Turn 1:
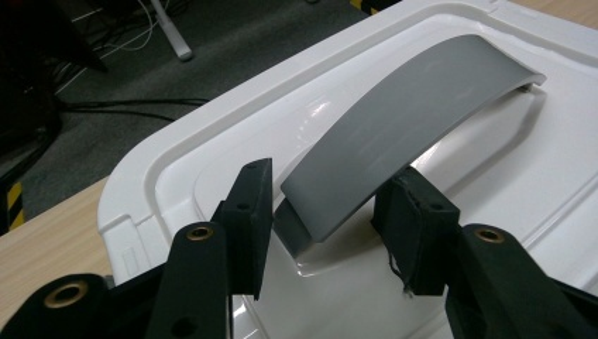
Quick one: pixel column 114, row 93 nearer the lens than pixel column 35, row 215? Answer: no
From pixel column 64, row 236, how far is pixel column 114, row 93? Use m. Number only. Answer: 1.39
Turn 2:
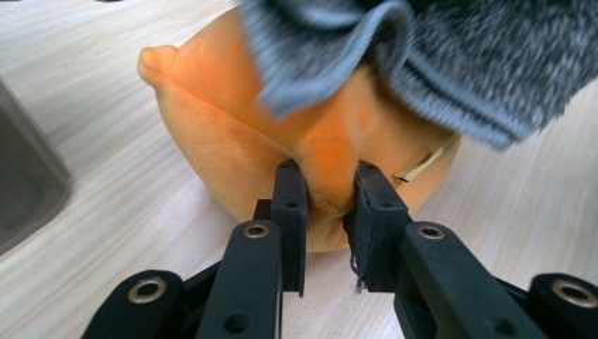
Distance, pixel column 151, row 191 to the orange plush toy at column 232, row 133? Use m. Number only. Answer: 0.10
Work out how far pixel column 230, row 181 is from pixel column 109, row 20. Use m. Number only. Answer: 0.27
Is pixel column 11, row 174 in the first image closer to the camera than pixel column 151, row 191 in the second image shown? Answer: no
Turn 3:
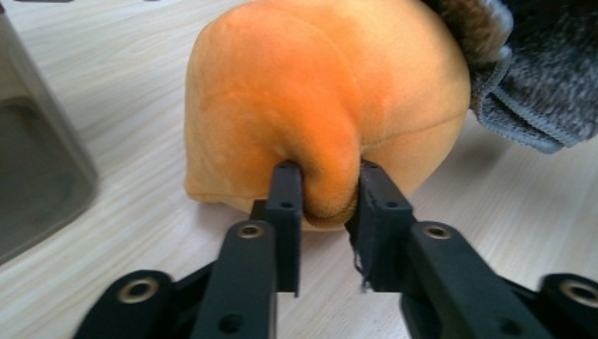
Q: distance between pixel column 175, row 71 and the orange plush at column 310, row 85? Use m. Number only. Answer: 0.19
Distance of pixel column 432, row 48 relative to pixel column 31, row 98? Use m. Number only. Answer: 0.15
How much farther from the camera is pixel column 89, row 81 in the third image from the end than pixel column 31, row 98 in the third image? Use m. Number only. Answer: 1.40
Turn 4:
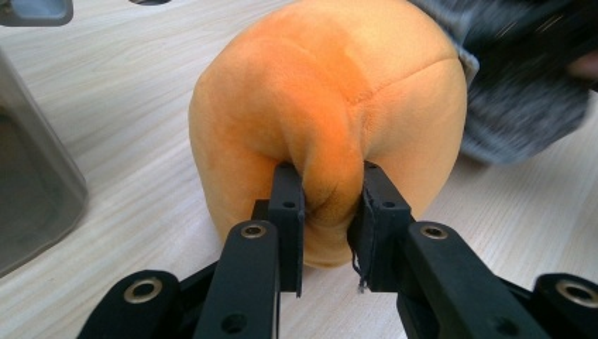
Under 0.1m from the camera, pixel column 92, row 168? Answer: no
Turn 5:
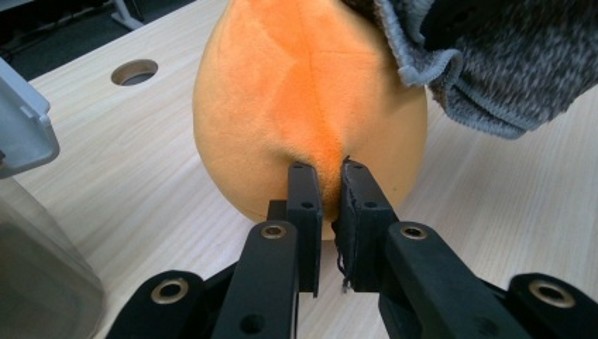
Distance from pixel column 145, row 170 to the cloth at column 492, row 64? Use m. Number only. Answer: 0.24
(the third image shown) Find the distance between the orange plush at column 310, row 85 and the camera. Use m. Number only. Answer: 0.09
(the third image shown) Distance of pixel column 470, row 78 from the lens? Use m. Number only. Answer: 0.14
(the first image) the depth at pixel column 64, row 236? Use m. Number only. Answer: 0.28
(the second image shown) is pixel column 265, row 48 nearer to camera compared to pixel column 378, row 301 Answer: yes
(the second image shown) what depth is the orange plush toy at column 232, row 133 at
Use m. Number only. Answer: 0.11
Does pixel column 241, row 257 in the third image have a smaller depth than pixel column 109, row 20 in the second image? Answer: yes
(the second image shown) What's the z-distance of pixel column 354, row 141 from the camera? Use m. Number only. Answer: 0.10
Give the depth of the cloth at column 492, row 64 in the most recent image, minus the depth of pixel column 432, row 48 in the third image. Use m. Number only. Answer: 0.03
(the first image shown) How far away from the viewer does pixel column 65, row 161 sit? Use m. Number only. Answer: 1.23
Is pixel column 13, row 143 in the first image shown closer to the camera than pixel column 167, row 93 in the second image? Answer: no
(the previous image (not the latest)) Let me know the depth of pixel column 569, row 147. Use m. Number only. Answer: 0.25
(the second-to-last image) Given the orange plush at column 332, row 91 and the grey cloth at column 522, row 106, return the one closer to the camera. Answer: orange plush
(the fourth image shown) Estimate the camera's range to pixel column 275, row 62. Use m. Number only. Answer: 0.09
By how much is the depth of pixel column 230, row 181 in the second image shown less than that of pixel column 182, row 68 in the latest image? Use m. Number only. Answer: 0.21
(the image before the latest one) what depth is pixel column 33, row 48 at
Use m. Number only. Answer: 0.24
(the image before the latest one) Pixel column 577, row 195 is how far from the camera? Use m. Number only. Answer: 0.22
